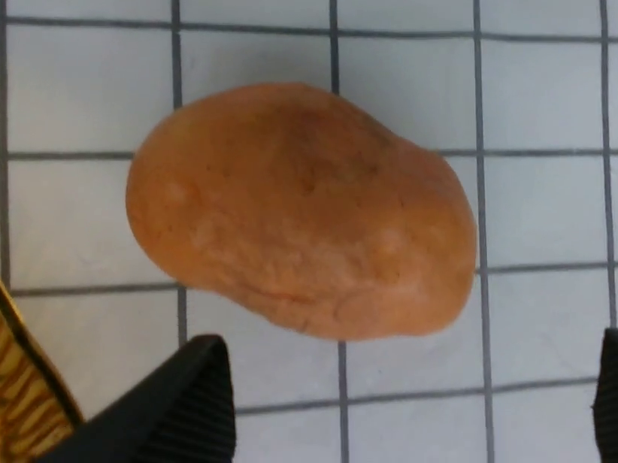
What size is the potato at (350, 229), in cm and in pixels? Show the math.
Actual size ~ 9.0 cm
Edges: (146, 139), (471, 283)
Apparent size = sqrt((471 - 146)**2 + (283 - 139)**2) = 355 px
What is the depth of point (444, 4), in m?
0.219
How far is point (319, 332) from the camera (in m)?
0.173
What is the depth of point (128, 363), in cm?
19.7
